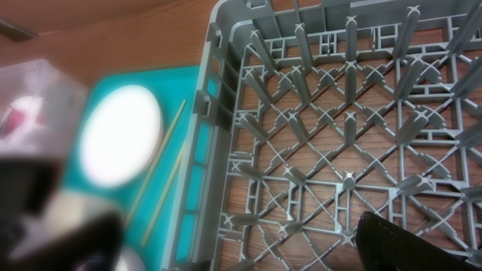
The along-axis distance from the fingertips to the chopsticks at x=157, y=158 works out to 273 mm.
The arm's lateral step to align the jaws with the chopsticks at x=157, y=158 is 135 mm left.
